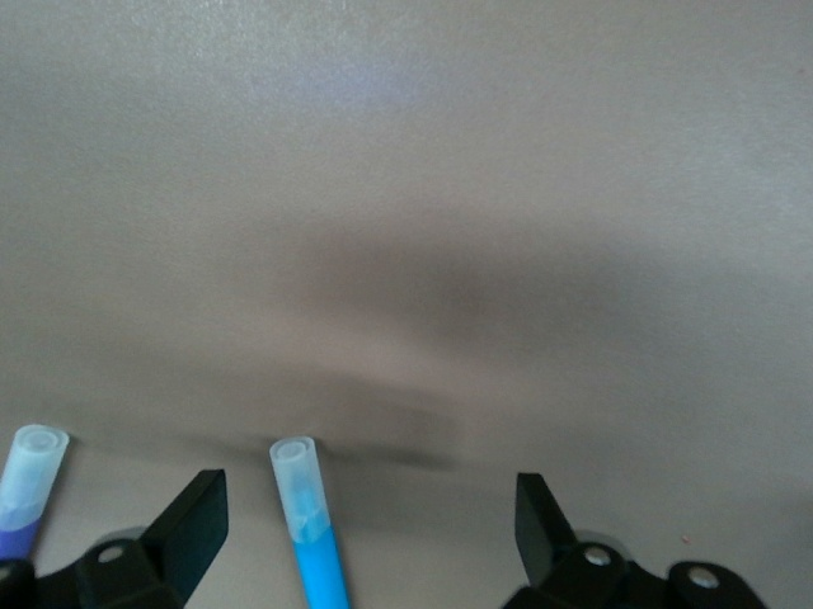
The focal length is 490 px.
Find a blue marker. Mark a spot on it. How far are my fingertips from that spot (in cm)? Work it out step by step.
Where the fingertips would meet: pixel (377, 485), depth ≈ 16.4 cm
Blue marker: pixel (295, 462), depth ≈ 16.9 cm
Forward = object depth - fingertip depth = 16.9 - 16.4 = 0.5 cm
Right of the fingertips ≈ -2.9 cm
Down from the fingertips ≈ -0.6 cm
Total distance = √(forward² + right² + down²) = √(0.5² + (-2.9)² + (-0.6)²) = 3.0 cm
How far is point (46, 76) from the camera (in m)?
0.138
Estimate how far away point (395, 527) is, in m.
0.185
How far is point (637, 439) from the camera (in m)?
0.174
